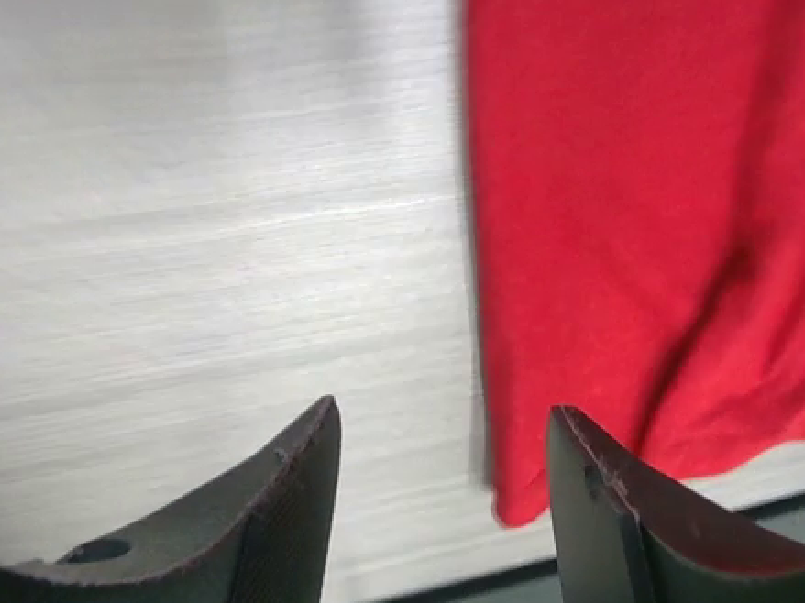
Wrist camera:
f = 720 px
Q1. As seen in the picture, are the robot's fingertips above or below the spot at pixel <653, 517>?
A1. above

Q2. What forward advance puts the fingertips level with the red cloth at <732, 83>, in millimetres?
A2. 158

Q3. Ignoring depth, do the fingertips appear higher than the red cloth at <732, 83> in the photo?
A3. no

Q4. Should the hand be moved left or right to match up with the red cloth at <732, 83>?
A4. right

